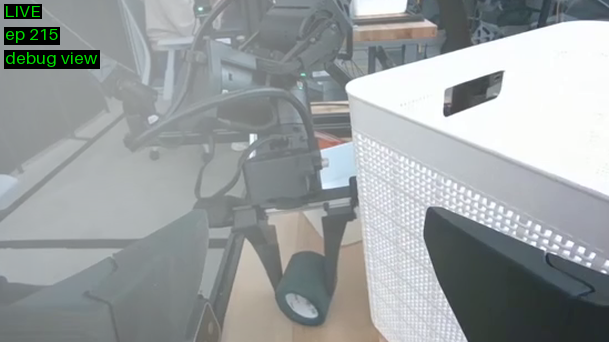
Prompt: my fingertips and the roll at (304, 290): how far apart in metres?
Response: That's about 0.22 meters.

